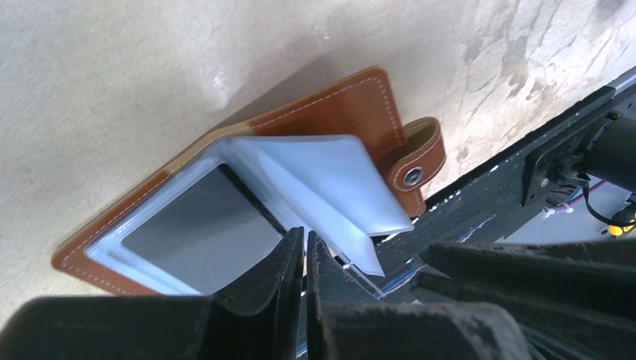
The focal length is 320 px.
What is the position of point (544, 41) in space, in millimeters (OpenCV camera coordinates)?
(159, -102, 229)

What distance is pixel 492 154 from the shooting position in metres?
0.27

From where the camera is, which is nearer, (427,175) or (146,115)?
(146,115)

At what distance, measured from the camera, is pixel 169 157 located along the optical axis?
136 millimetres

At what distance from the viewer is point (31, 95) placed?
0.10m

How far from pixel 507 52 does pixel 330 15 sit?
0.466ft

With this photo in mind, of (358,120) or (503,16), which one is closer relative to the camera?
(358,120)

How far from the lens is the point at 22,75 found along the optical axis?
0.10 metres

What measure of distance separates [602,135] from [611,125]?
0.041 ft

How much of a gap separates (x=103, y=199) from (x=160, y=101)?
0.05 metres

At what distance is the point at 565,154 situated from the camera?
1.036 feet

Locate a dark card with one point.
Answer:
(195, 226)

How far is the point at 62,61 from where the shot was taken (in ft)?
0.34

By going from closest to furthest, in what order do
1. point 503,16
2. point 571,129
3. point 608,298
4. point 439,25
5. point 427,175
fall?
1. point 608,298
2. point 427,175
3. point 439,25
4. point 503,16
5. point 571,129

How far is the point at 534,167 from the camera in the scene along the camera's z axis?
11.75 inches

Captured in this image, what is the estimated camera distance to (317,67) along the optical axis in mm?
150

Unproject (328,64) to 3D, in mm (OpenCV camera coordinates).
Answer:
(3, -56, 151)

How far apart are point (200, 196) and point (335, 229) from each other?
6.3 cm
